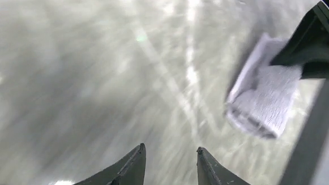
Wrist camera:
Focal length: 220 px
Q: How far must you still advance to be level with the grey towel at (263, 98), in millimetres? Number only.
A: 109
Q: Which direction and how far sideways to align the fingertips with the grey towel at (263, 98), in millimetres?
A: right 101
